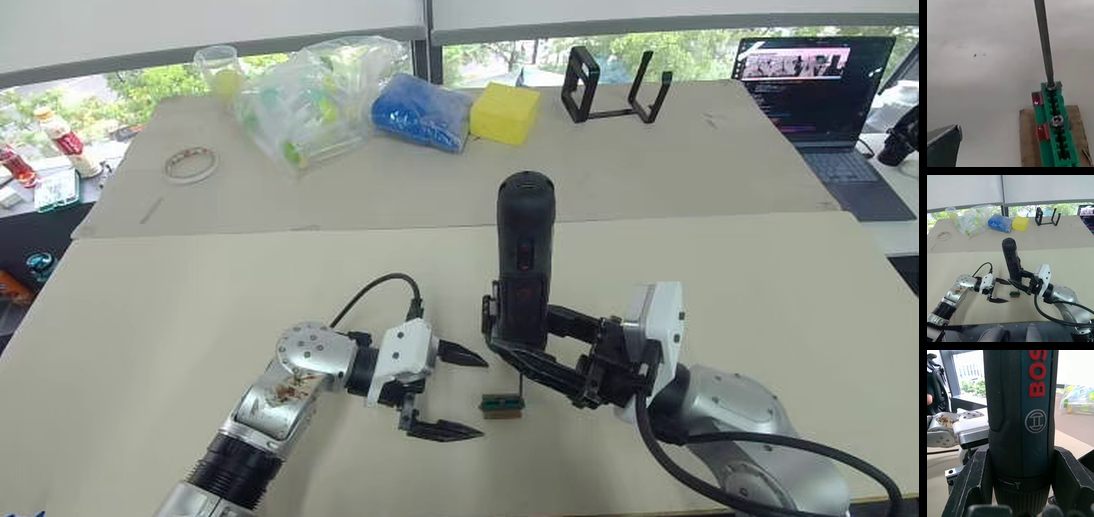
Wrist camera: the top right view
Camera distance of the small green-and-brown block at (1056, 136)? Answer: Around 12.6 cm
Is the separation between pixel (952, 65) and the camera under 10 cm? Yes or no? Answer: No
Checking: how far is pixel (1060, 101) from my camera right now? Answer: Around 13.8 cm
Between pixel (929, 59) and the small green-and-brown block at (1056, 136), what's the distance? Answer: Around 9.5 cm
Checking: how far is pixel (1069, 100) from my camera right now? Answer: Around 15.8 cm
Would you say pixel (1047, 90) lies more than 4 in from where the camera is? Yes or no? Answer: Yes
